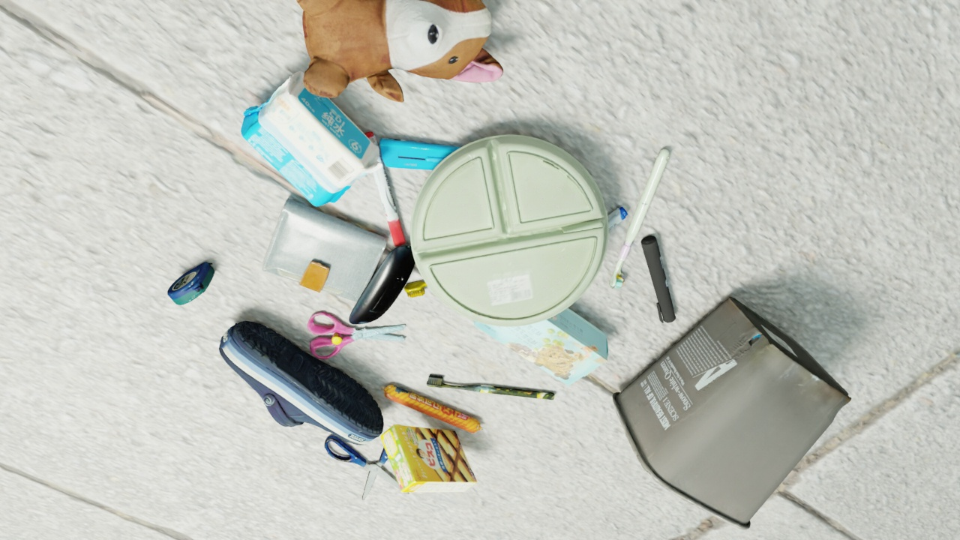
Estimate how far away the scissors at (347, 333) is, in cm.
92.2
